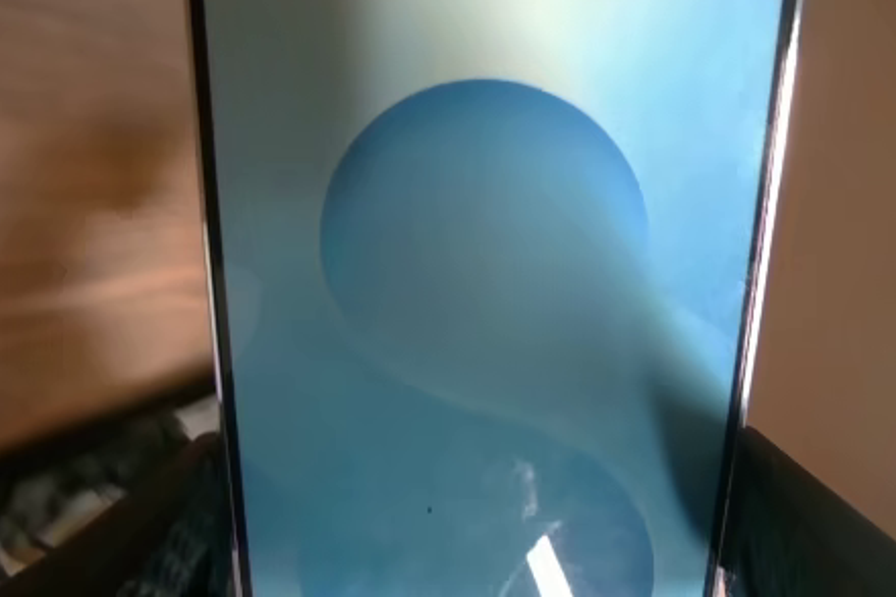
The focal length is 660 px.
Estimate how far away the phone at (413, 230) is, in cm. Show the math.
Actual size ~ 7.1 cm
Edge pixels: (206, 230), (768, 230)
Size in the image = 768 - 206 = 562 px
Distance = focal length * actual size / size in the image = 660 * 7.1 / 562 = 8.3 cm
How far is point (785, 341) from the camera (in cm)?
78.0
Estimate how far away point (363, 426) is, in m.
0.088
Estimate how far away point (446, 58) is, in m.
0.079
